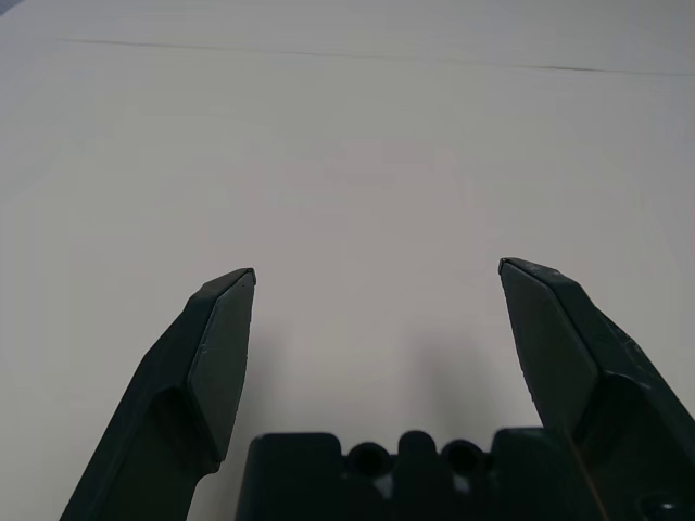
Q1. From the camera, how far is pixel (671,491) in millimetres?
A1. 64 mm

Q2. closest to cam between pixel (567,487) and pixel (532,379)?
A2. Pixel (567,487)

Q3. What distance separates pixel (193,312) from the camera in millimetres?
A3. 94 mm

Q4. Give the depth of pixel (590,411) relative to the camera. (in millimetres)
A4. 79 mm

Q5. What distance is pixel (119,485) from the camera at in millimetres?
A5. 63 mm

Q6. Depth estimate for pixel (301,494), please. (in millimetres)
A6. 61 mm

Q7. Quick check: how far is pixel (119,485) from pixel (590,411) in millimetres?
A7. 81 mm

